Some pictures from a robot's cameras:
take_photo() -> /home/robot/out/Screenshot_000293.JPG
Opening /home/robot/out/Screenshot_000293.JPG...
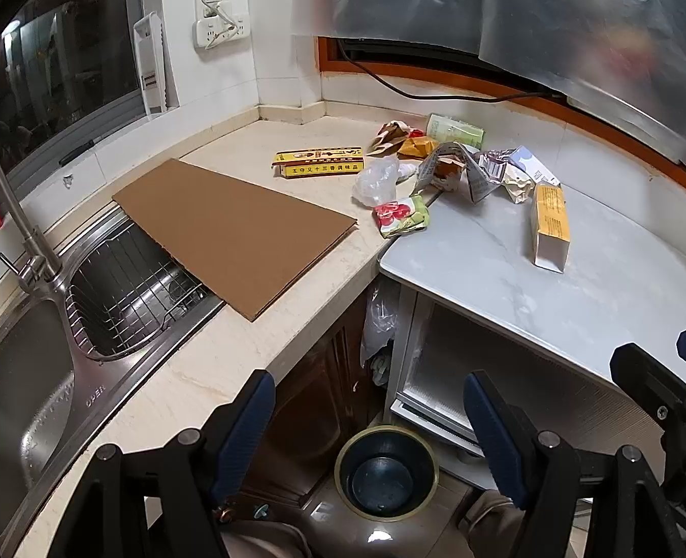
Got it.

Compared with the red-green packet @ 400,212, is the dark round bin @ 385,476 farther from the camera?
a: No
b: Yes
b: Yes
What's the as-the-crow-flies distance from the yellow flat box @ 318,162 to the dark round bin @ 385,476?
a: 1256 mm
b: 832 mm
b: 832 mm
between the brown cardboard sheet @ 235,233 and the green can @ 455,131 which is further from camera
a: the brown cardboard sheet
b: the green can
b: the green can
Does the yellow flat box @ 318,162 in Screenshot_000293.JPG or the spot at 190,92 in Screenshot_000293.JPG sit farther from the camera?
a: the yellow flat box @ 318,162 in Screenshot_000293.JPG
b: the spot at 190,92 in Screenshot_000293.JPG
b: the spot at 190,92 in Screenshot_000293.JPG
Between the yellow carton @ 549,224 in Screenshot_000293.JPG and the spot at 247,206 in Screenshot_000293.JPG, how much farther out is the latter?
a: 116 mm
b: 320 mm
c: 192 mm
a: 116 mm
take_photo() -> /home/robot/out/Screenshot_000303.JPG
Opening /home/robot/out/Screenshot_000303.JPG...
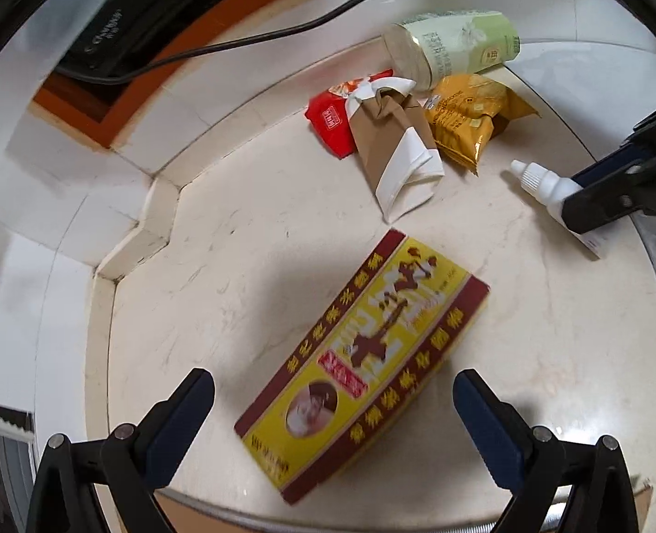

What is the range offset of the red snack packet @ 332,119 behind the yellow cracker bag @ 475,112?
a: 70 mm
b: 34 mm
a: 70 mm
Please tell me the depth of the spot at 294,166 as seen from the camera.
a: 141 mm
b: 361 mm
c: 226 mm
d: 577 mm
c: 226 mm
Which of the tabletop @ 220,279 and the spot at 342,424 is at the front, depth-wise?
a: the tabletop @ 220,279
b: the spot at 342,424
b: the spot at 342,424
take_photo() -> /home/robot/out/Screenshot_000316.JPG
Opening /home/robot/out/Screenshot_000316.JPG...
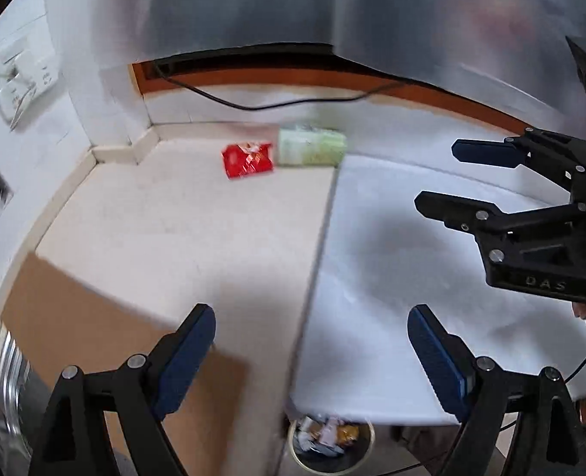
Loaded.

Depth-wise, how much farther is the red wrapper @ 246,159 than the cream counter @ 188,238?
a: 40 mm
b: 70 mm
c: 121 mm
b: 70 mm
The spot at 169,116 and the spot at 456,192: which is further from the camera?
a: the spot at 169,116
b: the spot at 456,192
a: the spot at 169,116
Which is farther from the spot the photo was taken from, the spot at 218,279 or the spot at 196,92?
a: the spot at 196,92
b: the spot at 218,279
a: the spot at 196,92
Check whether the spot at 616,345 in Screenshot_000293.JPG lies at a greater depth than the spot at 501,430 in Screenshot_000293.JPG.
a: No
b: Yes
b: Yes
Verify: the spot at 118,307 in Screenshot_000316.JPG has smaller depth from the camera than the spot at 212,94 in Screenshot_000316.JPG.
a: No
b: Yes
b: Yes
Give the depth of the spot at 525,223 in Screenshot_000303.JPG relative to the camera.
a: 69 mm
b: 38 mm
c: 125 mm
c: 125 mm
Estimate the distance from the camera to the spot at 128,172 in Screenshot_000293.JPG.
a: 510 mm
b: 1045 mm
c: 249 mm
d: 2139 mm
a: 510 mm
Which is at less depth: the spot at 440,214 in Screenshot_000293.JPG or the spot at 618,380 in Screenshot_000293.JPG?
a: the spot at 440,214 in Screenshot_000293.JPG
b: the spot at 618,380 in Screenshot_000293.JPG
b: the spot at 618,380 in Screenshot_000293.JPG
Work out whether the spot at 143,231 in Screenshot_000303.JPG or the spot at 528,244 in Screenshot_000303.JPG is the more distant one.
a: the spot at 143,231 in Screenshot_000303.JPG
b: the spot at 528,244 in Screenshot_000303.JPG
a: the spot at 143,231 in Screenshot_000303.JPG
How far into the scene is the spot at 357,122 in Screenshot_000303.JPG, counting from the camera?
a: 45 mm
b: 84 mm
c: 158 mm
c: 158 mm
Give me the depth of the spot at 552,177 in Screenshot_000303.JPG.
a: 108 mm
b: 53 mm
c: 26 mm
a: 108 mm
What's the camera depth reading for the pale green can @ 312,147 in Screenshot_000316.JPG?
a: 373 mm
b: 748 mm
a: 373 mm
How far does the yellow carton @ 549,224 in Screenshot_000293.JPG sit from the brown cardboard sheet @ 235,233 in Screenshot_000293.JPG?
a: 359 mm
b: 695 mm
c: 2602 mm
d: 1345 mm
a: 359 mm
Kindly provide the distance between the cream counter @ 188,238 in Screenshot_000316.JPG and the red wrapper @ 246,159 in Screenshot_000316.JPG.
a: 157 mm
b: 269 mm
a: 157 mm
